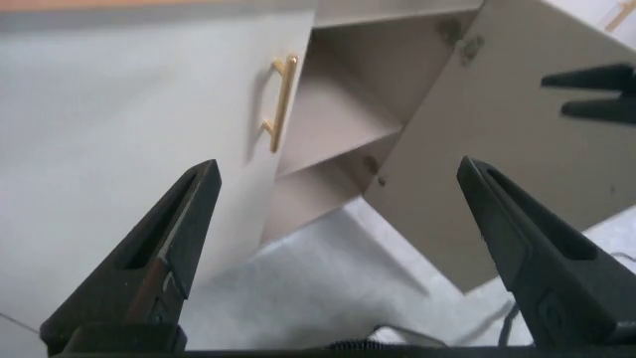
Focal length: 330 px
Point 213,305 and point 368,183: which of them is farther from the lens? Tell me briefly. Farther: point 368,183
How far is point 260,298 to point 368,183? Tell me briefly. About 44.1 cm apart.
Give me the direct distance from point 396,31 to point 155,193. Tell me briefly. I get 60.6 cm.
